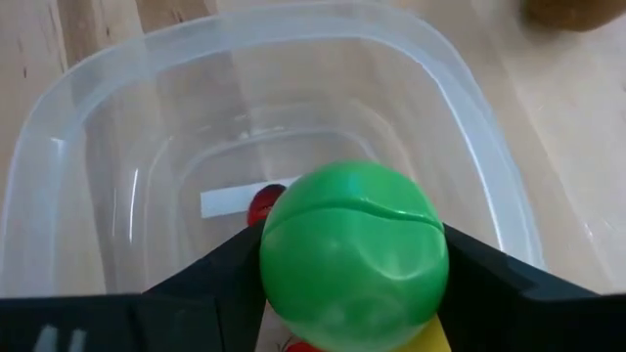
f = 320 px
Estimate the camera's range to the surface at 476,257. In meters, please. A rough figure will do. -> 0.07 meters
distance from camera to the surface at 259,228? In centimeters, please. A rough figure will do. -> 10 centimeters
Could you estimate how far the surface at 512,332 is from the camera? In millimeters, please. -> 61 millimeters
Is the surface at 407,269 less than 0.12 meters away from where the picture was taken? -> Yep
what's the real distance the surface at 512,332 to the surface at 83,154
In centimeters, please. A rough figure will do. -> 19 centimeters
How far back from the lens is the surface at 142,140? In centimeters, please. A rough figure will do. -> 16 centimeters
